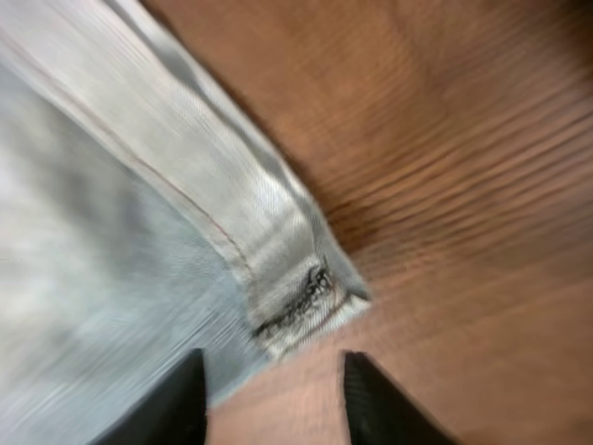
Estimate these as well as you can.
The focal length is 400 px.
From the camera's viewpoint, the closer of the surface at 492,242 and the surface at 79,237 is the surface at 492,242.
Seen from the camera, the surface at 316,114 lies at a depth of 119 mm.
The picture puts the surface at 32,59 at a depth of 127 mm.
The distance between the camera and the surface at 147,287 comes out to 155 mm.
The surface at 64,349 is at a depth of 177 mm.
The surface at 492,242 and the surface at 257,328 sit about 87 mm from each other.
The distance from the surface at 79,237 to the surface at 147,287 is 32 mm.
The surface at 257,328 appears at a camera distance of 153 mm.
